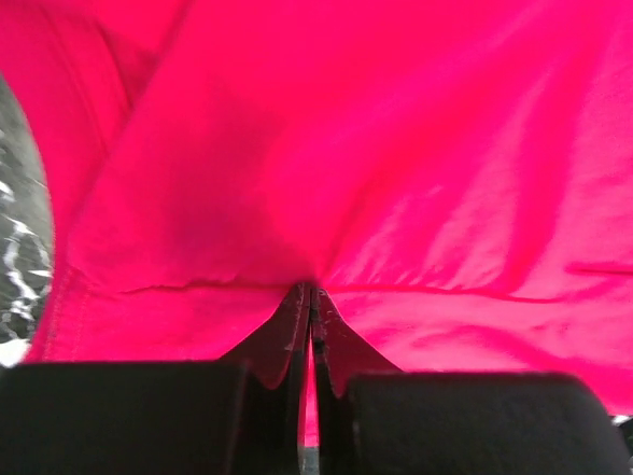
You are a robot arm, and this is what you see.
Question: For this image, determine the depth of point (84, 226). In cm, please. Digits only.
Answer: 12.8

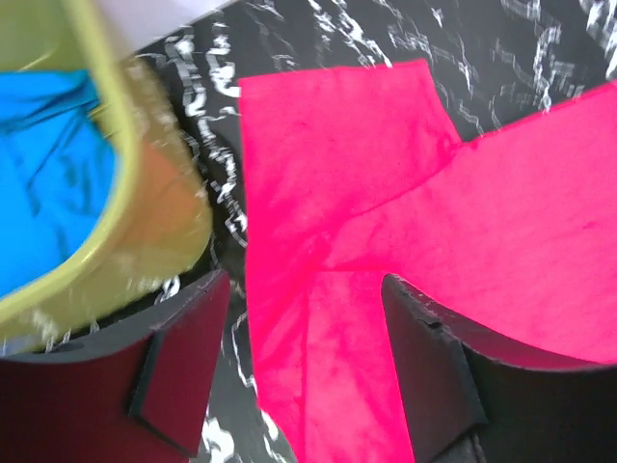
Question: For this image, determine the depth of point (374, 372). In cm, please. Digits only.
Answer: 31.5

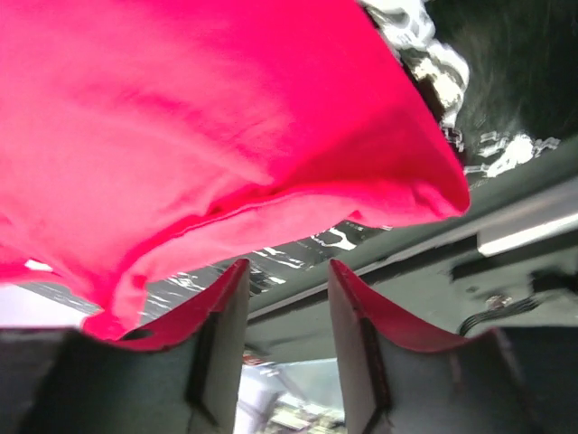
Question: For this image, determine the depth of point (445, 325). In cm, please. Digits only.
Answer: 30.5

